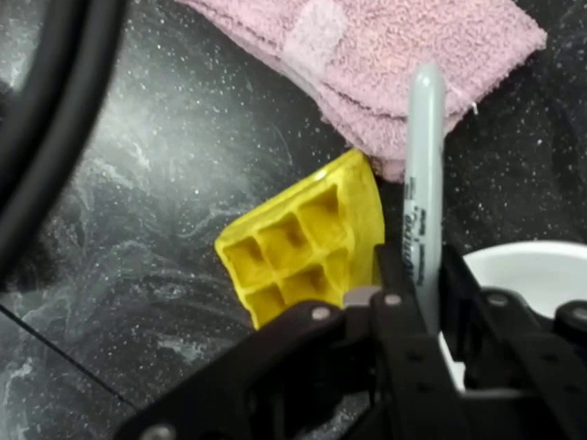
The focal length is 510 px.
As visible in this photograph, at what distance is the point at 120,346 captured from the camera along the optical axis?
0.321 m

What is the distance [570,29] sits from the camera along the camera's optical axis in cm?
18.3

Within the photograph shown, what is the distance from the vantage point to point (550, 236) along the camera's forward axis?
0.200 meters

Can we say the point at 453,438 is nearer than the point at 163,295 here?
Yes

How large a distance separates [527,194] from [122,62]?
0.698 feet

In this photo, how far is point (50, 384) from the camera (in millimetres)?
358

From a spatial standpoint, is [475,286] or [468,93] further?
[468,93]

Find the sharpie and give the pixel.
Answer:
[423, 131]

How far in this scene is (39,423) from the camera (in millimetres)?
373

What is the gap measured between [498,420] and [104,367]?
29.6 cm

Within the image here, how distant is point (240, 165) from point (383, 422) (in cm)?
18.5

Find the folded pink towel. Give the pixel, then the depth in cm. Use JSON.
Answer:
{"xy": [385, 49], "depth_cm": 19.2}

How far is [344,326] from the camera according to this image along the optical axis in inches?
4.76

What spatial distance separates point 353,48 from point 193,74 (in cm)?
9.6

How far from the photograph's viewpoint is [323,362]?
117mm

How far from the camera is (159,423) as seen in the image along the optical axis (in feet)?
0.285

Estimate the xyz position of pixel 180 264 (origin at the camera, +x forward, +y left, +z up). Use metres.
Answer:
(0.287, 0.063, -0.025)

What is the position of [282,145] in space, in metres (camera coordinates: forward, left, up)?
(0.244, 0.005, 0.036)

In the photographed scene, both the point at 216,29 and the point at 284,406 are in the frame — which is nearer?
the point at 284,406
